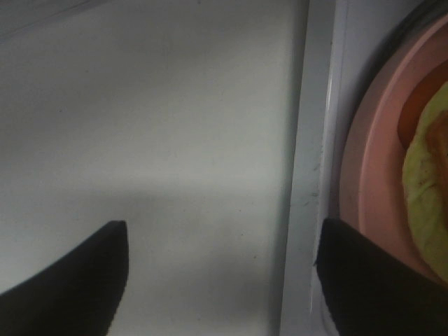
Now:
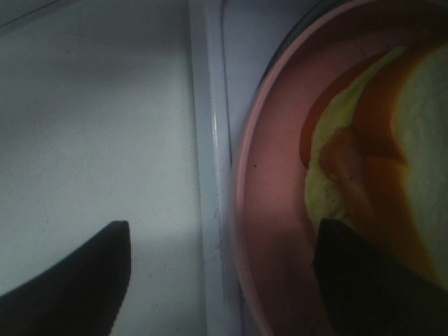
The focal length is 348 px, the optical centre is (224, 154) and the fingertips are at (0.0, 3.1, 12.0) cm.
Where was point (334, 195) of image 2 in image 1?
[428, 167]
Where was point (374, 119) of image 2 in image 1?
out of view
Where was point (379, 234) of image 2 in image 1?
out of view
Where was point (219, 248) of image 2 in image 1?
[315, 196]
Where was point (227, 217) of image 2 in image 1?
[327, 170]
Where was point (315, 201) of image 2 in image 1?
[410, 169]
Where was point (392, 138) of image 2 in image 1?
out of view
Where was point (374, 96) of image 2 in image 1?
out of view
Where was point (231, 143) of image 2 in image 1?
[339, 104]
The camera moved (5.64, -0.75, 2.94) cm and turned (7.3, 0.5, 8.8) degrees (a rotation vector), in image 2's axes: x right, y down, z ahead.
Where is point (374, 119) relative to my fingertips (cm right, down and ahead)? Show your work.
Same point in image 1: out of view, so can't triangulate
Estimated depth ≈ 15.5 cm
Right of the camera = (x - centre x) * depth / focal length = (374 - 224) * 15.5 / 348 = 6.7 cm
Down from the camera = (y - centre y) * depth / focal length = (119 - 154) * 15.5 / 348 = -1.6 cm
Offset = (right, down, depth) - fingertips = (6.7, -1.6, 15.5) - (0.0, 3.1, 12.0) = (6.7, -4.7, 3.5) cm
Between the fingers? no
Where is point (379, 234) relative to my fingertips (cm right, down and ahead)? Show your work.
Same point in image 1: out of view, so can't triangulate
Estimated depth ≈ 15.7 cm
Right of the camera = (x - centre x) * depth / focal length = (379 - 224) * 15.7 / 348 = 7.0 cm
Down from the camera = (y - centre y) * depth / focal length = (234 - 154) * 15.7 / 348 = 3.6 cm
Offset = (right, down, depth) - fingertips = (7.0, 3.6, 15.7) - (0.0, 3.1, 12.0) = (7.0, 0.5, 3.7) cm
Between the fingers? no
